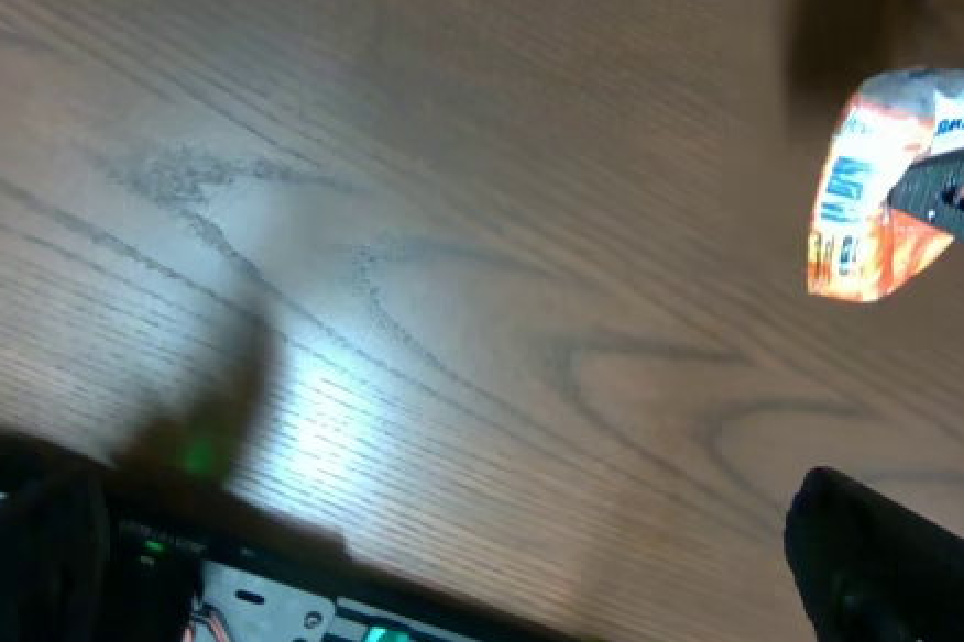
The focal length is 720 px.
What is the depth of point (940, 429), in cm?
40.1
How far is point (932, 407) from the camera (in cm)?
39.6
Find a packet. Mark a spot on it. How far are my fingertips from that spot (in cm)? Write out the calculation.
Where the fingertips would meet: pixel (438, 506), depth ≈ 9.5 cm
Packet: pixel (921, 111), depth ≈ 22.3 cm
Forward = object depth - fingertip depth = 22.3 - 9.5 = 12.8 cm
Right of the fingertips ≈ 15.1 cm
Down from the fingertips ≈ -7.9 cm
Distance = √(forward² + right² + down²) = √(12.8² + 15.1² + (-7.9)²) = 21.3 cm
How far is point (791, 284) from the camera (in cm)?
36.5
